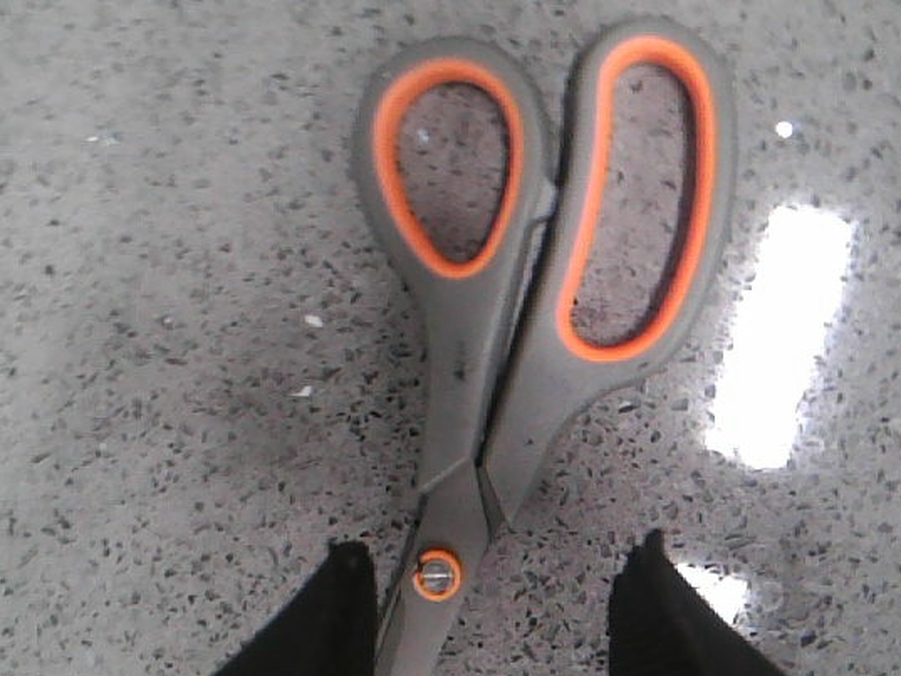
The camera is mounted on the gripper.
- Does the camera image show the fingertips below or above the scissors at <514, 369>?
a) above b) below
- b
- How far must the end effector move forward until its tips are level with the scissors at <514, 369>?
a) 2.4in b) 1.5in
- a
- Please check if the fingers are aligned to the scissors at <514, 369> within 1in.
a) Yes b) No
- a
